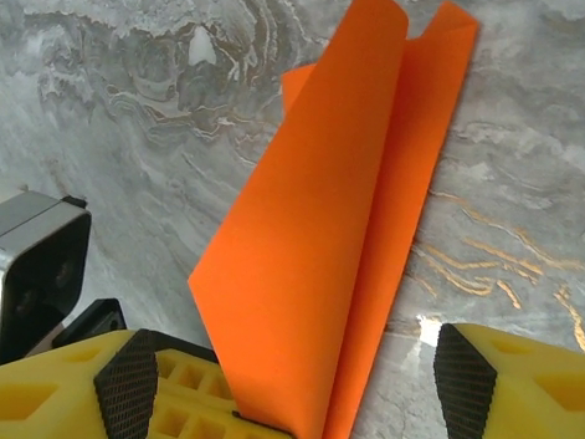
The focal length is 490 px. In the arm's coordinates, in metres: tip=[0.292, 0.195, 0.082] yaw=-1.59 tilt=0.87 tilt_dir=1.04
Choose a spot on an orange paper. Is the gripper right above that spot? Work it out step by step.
Orange paper: at (294, 280)
Going straight down, the gripper lands at: (466, 273)
Gap right in the image ≈ -0.031 m
Gap up in the image ≈ 0.000 m
Image right, in the arm's axes = (cos(yaw), sin(yaw)) = (cos(-1.59), sin(-1.59)) = (-0.019, -1.000)
Image up, in the arm's axes = (-sin(yaw), cos(yaw)) = (1.000, -0.019)
Move = gap right × image right + gap up × image up = -0.031 × (-0.019, -1.000) + 0.000 × (1.000, -0.019) = (0.001, 0.031) m
Target = tip + move = (0.292, 0.195) + (0.001, 0.031) = (0.293, 0.226) m
Distance to move = √(0.001² + 0.031²) = 0.031 m
Lined up (within 0.02 m)? 0.031 ≥ 0.02, so no
